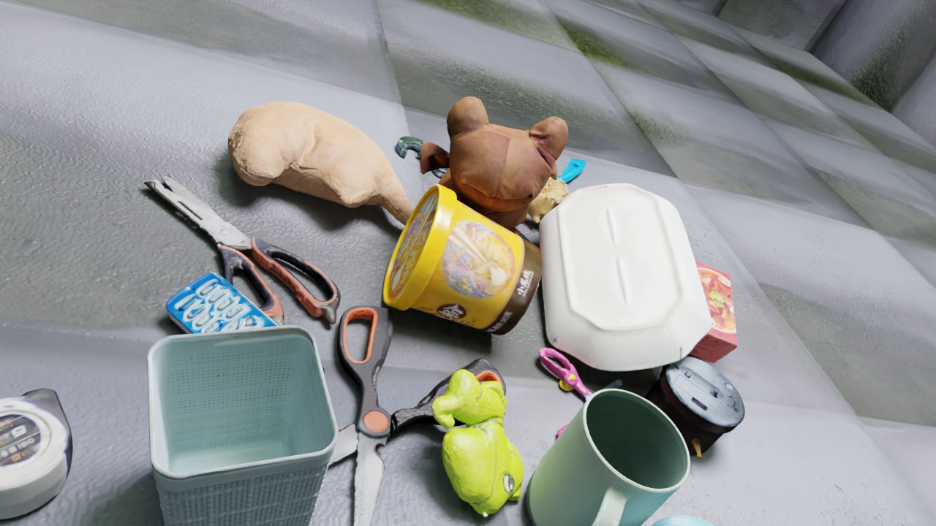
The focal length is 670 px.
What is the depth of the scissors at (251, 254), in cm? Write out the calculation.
Opposite edges: (145, 184), (339, 301)
Real size across the line of sight ~ 19.8 cm
Size in pixels = sqrt((339 - 145)**2 + (301 - 184)**2) = 227 px
Depth = focal length * real size / size in pixels = 670 * 19.8 / 227 = 58.4 cm
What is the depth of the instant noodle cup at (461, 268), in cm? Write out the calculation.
Opposite edges: (399, 237), (530, 303)
Real size across the line of sight ~ 13.6 cm
Size in pixels = sqrt((530 - 399)**2 + (303 - 237)**2) = 147 px
Depth = focal length * real size / size in pixels = 670 * 13.6 / 147 = 62.0 cm
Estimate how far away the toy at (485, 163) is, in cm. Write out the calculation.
Opposite edges: (454, 103), (556, 177)
Real size across the line of sight ~ 12.9 cm
Size in pixels = sqrt((556 - 454)**2 + (177 - 103)**2) = 126 px
Depth = focal length * real size / size in pixels = 670 * 12.9 / 126 = 68.6 cm
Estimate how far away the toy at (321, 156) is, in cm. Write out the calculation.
Opposite edges: (228, 151), (408, 198)
Real size across the line of sight ~ 19.5 cm
Size in pixels = sqrt((408 - 228)**2 + (198 - 151)**2) = 186 px
Depth = focal length * real size / size in pixels = 670 * 19.5 / 186 = 70.2 cm
